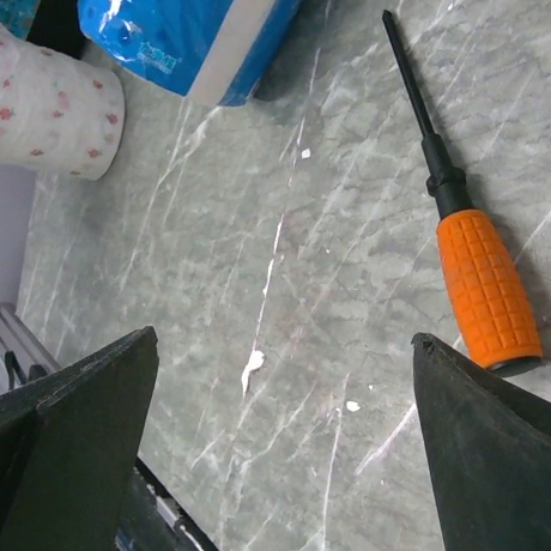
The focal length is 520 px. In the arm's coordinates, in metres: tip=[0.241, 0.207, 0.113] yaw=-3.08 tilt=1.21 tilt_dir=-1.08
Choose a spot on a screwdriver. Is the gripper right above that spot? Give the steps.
Screwdriver: at (491, 307)
Going straight down, the gripper lands at: (470, 344)
Gap right in the picture ~ 0.024 m
Gap up in the picture ~ 0.013 m
Picture right, in the arm's axes = (cos(yaw), sin(yaw)) = (cos(-3.08), sin(-3.08)) = (-0.998, -0.062)
Picture up, in the arm's axes = (-sin(yaw), cos(yaw)) = (0.062, -0.998)
Move = gap right * picture right + gap up * picture up = 0.024 * (-0.998, -0.062) + 0.013 * (0.062, -0.998) = (-0.023, -0.014) m
New position = tip + move = (0.241, 0.207) + (-0.023, -0.014) = (0.218, 0.193) m
Length of the move = sqrt((-0.023)**2 + (-0.014)**2) = 0.027 m
Lined up (within 0.02 m)? 0.027 >= 0.02, so no
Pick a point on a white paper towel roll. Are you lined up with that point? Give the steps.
White paper towel roll: at (40, 122)
Going straight down, the gripper lands at: (470, 344)
Gap right in the picture ~ -0.341 m
Gap up in the picture ~ 0.189 m
Picture right, in the arm's axes = (cos(yaw), sin(yaw)) = (cos(-3.08), sin(-3.08)) = (-0.998, -0.062)
Picture up, in the arm's axes = (-sin(yaw), cos(yaw)) = (0.062, -0.998)
Move = gap right * picture right + gap up * picture up = -0.341 * (-0.998, -0.062) + 0.189 * (0.062, -0.998) = (0.352, -0.167) m
New position = tip + move = (0.241, 0.207) + (0.352, -0.167) = (0.593, 0.040) m
Length of the move = sqrt(0.352**2 + (-0.167)**2) = 0.390 m
Lined up (within 0.02 m)? 0.390 >= 0.02, so no
